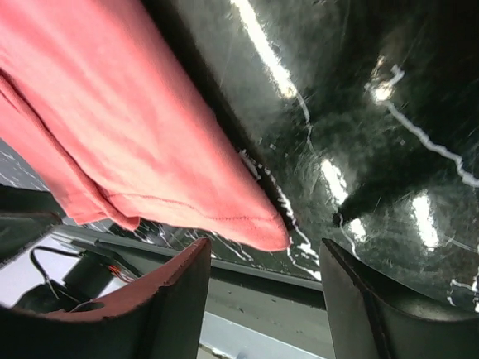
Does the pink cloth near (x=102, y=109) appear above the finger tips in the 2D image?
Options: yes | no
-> yes
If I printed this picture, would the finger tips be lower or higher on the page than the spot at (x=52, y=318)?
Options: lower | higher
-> higher
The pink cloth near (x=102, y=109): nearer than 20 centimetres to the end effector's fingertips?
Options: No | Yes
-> Yes
